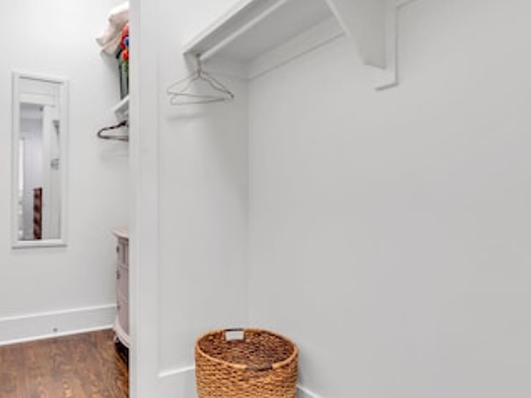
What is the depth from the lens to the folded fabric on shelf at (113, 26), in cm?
282.2
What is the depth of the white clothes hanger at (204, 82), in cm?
189.3
